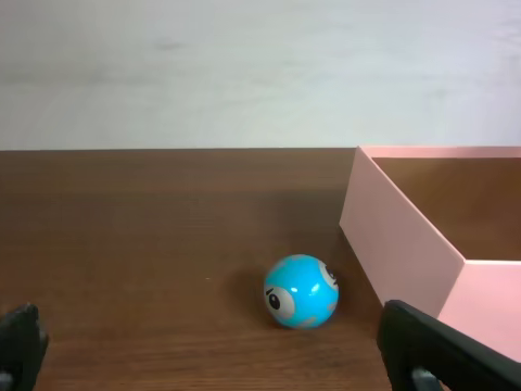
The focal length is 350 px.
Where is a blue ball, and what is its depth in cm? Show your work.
Location: (302, 289)
Edges: (264, 292), (338, 292)
Size in the image = 338 - 264 = 74 px
Physical size ≈ 5.6 cm
Depth = focal length * physical size / size in the image = 350 * 5.6 / 74 = 26.5 cm
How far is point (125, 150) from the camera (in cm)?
61.2
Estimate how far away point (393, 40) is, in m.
0.550
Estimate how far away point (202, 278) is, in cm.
34.4
